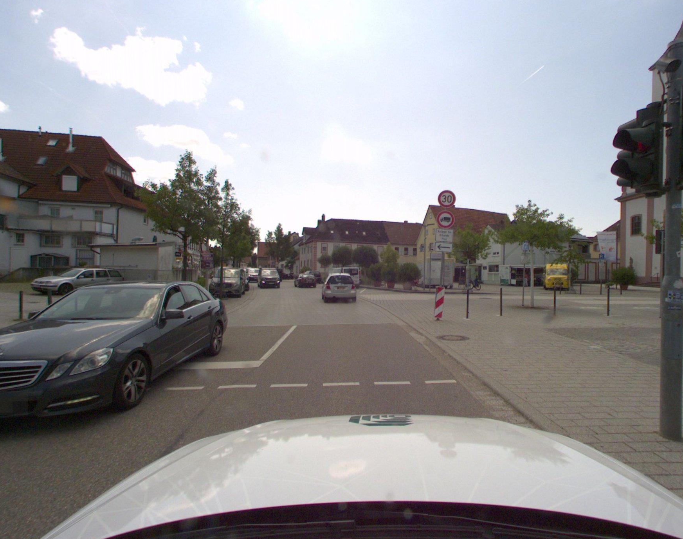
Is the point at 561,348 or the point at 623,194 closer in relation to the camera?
the point at 561,348

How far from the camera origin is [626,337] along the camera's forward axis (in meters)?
8.21

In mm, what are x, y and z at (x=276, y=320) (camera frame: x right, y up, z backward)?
(-2121, -1709, -12937)

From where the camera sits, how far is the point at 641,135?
3.09 m

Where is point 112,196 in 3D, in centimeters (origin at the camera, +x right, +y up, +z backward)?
(-2049, 650, -3655)

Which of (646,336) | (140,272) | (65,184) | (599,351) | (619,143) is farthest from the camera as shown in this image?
(65,184)

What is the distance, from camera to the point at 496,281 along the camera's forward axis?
48426mm

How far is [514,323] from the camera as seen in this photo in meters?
10.8

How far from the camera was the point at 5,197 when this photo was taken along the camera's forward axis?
33.7m

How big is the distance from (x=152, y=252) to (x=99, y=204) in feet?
53.3

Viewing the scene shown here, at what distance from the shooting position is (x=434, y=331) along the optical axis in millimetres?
9633

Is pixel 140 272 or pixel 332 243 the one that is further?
pixel 332 243

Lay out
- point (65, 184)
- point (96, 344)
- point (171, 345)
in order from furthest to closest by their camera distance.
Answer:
point (65, 184), point (171, 345), point (96, 344)

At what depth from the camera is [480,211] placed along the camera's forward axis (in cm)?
6595

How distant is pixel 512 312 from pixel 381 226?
62.4m

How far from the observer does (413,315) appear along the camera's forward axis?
13.7 m

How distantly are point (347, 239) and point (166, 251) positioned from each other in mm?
48097

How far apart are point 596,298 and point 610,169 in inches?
924

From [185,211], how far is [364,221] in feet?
204

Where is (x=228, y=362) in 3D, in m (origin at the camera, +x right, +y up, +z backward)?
(-1.91, -1.59, -6.75)

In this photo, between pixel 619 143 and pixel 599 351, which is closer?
pixel 619 143

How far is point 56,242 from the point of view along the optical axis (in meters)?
33.8

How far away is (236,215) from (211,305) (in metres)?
16.7
